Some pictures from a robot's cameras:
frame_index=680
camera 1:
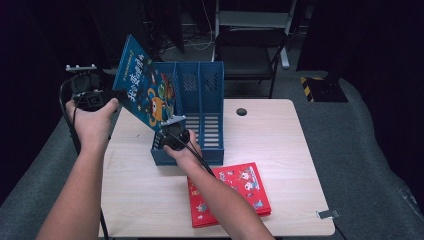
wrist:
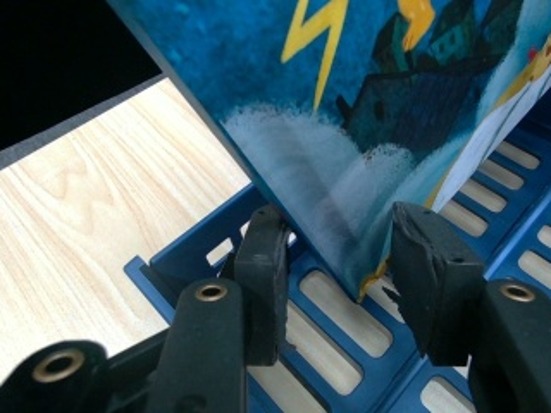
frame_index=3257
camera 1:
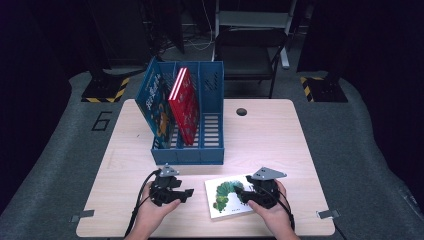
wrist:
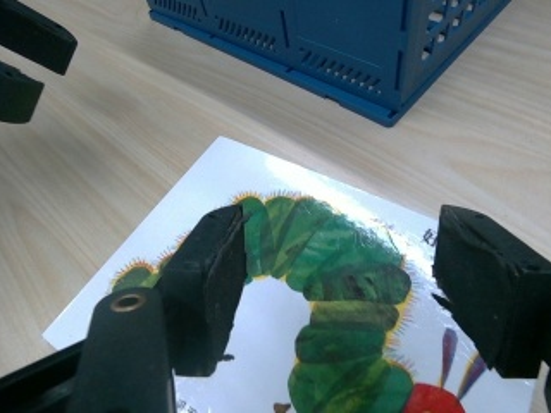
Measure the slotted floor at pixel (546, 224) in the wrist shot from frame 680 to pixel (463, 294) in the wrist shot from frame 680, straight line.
That's roughly 0.192 m.
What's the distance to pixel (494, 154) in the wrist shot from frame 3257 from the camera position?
It's 0.194 m away.
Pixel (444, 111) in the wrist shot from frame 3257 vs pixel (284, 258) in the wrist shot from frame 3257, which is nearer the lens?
Pixel (284, 258) in the wrist shot from frame 3257, it seems.
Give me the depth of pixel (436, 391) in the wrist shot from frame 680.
Approximately 0.173 m.
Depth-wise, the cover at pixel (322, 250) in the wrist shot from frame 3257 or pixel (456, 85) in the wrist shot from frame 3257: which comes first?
Looks like the cover at pixel (322, 250) in the wrist shot from frame 3257.
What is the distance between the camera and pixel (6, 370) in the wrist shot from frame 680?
I'd say 0.207 m.
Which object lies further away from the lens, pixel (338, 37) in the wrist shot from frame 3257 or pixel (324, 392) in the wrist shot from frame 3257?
It's pixel (338, 37) in the wrist shot from frame 3257.
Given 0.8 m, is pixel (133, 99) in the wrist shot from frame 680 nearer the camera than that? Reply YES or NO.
YES
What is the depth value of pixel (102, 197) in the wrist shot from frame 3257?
Somewhere near 0.228 m.
